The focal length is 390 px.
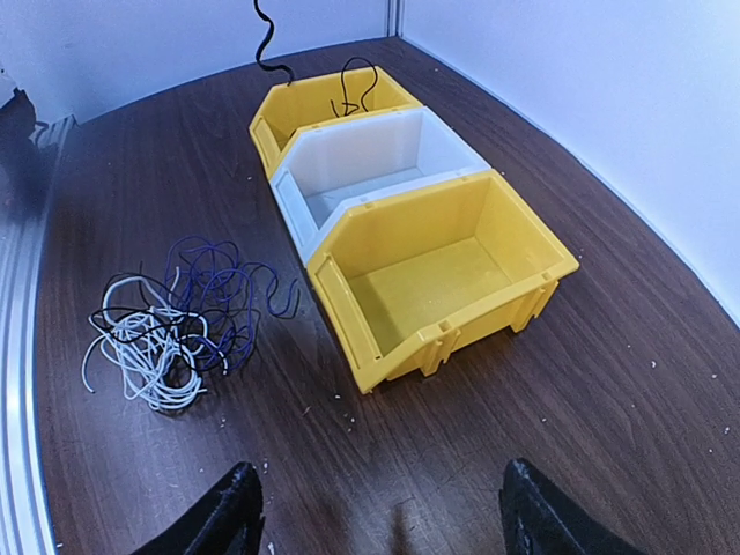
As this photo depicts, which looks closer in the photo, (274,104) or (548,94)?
(274,104)

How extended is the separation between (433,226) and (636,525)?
31.0 cm

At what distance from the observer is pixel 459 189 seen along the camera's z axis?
318 millimetres

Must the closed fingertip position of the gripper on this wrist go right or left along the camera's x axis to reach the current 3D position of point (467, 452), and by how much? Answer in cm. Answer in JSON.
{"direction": "right", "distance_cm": 6.5}

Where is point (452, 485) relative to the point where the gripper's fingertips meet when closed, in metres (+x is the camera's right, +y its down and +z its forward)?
(0.053, 0.093, 0.155)

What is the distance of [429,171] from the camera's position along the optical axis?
423 mm

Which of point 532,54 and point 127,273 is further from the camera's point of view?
point 532,54

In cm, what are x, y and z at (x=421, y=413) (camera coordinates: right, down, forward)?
(3.4, 10.3, 28.0)

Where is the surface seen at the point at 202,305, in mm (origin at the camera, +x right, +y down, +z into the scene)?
(-156, 27, 331)

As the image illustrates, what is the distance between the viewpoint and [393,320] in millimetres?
325

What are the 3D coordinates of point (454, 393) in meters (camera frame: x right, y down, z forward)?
(0.061, 0.091, 0.290)

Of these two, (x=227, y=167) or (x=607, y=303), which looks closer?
(x=607, y=303)

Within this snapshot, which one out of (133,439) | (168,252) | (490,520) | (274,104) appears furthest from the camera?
(274,104)

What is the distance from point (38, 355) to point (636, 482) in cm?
55.5

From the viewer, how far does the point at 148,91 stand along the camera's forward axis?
0.62 meters

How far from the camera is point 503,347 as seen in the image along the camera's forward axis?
314 mm

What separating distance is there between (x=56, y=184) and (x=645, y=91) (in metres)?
0.83

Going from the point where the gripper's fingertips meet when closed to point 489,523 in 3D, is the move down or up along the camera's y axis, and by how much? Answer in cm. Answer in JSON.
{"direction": "down", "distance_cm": 11.8}

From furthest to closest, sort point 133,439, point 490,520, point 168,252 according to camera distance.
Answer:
point 168,252 → point 133,439 → point 490,520

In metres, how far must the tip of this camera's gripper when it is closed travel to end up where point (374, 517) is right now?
0.18

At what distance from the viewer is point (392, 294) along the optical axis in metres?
0.34

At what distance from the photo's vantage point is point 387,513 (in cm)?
23.4

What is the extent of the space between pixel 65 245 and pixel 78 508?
30.6 centimetres

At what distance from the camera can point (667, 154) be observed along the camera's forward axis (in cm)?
37.9

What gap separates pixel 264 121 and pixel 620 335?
17.82 inches

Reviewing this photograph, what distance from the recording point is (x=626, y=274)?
0.36m

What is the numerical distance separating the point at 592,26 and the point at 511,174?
246 millimetres
